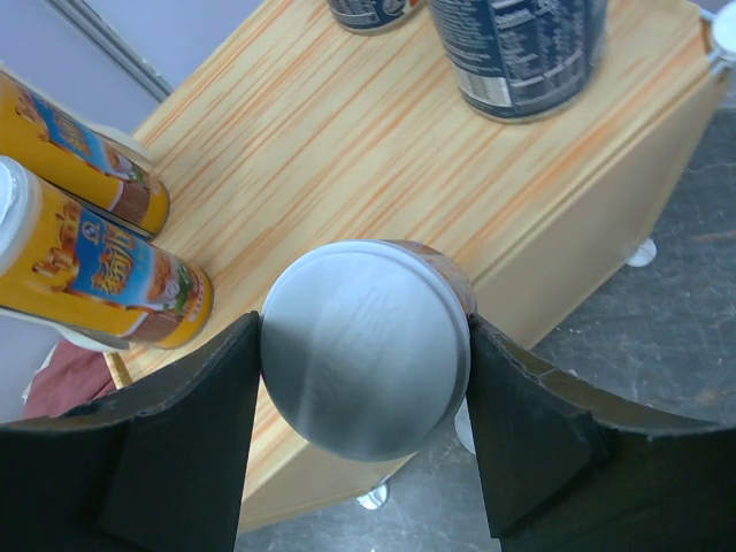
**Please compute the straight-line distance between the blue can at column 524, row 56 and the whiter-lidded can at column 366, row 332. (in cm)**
16.4

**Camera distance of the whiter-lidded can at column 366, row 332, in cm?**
12.8

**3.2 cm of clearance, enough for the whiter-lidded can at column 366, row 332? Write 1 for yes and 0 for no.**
0

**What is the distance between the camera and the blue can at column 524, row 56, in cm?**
21.1

